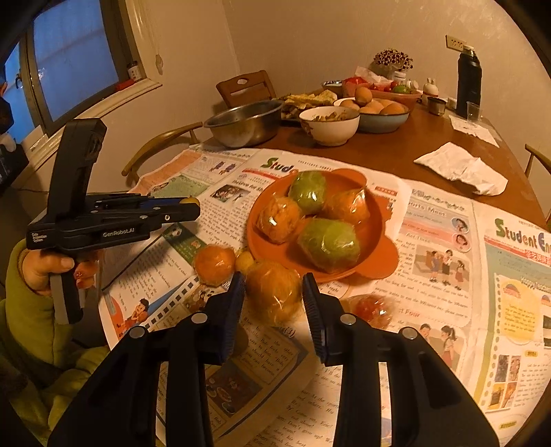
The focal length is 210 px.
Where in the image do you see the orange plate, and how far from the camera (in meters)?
(379, 265), 0.147 meters

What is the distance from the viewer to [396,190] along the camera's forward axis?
0.745 feet

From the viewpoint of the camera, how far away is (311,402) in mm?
106

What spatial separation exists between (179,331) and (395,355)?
84 millimetres

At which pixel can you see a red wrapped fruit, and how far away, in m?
(374, 309), 0.123 m

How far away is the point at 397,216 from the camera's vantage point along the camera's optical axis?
20.7 centimetres

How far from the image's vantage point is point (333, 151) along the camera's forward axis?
34.6 cm

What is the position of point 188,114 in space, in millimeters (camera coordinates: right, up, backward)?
(-485, 646, -1023)

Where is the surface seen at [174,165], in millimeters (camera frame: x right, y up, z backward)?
(-239, 149, -460)

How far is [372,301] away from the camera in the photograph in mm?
128

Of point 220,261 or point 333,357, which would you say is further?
point 220,261

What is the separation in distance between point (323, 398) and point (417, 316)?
3.80 inches

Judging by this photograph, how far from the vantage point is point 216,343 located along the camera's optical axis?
6.8 centimetres

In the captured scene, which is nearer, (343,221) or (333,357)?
(333,357)

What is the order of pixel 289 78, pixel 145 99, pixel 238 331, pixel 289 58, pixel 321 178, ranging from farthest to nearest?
pixel 289 78 > pixel 289 58 > pixel 145 99 > pixel 321 178 > pixel 238 331

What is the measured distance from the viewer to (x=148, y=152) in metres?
0.875

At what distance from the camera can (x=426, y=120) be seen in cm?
41.8

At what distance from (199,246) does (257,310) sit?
14.7 cm

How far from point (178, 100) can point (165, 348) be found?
4.087 ft

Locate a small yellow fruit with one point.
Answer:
(245, 262)
